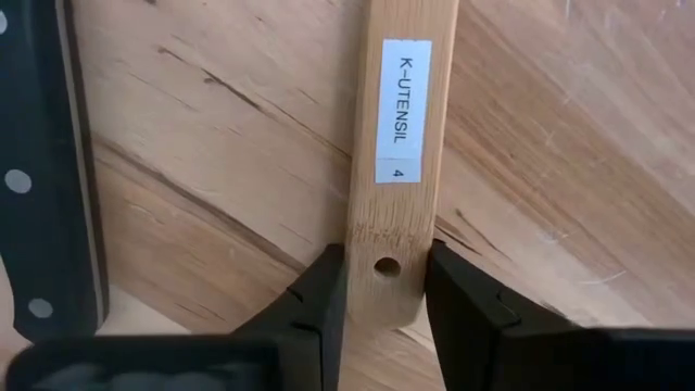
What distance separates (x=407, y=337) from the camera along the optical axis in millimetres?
115

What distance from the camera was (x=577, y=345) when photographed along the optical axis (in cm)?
4.1

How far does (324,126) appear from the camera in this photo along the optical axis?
0.096 m

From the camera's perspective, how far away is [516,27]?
90 mm

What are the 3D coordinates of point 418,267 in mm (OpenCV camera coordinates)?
(17, 20, 96)

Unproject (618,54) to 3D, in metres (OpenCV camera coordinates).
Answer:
(0.070, -0.037, 0.093)

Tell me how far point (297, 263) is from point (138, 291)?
5.1 cm

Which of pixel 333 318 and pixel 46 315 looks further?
pixel 46 315

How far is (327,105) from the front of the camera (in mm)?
94

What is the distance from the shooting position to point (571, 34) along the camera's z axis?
9.1cm

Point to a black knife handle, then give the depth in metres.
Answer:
[45,196], 0.086 metres

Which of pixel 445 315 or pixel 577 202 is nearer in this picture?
pixel 445 315

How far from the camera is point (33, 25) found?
0.255 ft

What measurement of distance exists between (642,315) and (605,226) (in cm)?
3.8

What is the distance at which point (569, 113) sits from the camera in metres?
0.097

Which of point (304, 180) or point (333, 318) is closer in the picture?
point (333, 318)

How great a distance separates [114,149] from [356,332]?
0.294 ft

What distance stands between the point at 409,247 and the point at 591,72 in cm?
6.8
